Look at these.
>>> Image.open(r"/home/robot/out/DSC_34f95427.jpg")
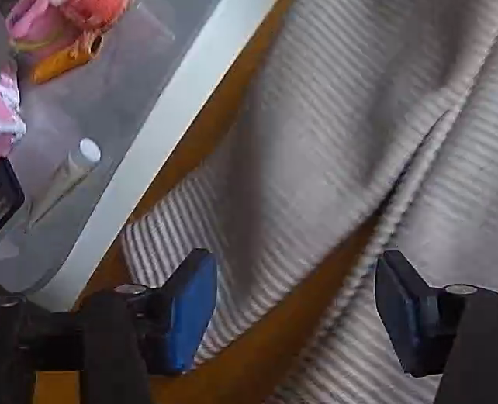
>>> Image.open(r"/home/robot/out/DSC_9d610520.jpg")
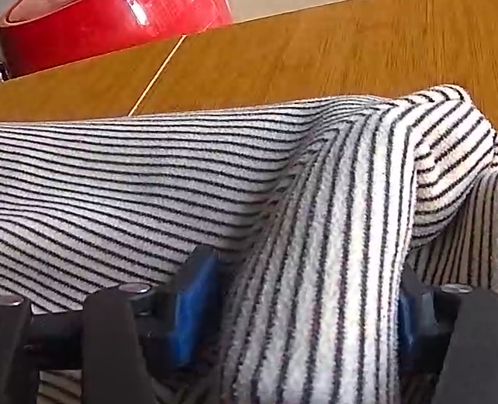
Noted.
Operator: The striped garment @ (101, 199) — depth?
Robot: 178 mm
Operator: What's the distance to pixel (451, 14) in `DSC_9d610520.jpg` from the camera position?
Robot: 290 mm
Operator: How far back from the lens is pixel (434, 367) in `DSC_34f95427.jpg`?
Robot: 97 mm
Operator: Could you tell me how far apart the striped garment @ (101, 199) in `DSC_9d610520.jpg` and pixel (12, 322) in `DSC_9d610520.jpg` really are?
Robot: 96 mm
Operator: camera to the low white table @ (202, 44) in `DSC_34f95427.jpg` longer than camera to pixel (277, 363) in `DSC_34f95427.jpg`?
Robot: yep
